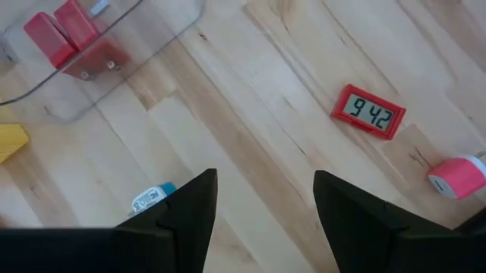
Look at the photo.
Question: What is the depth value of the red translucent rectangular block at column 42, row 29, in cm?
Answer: About 24.1cm

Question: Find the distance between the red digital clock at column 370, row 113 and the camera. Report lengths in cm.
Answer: About 25.2cm

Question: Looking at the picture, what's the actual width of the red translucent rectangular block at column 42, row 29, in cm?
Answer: About 2.8cm

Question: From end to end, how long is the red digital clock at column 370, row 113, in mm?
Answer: About 64mm

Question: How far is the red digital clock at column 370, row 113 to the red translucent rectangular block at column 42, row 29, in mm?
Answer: About 338mm

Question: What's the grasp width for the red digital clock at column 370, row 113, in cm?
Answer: About 3.7cm

